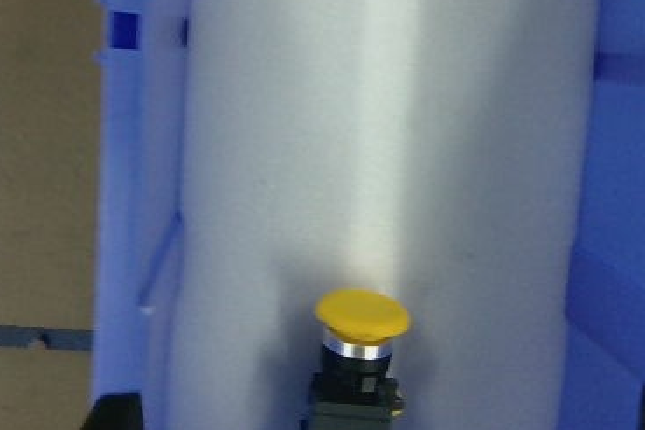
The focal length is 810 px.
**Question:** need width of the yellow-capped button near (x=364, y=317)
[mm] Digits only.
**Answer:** 38

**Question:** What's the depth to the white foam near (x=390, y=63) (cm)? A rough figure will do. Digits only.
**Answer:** 34

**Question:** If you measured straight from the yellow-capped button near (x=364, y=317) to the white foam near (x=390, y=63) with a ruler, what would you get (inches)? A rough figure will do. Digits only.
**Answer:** 4

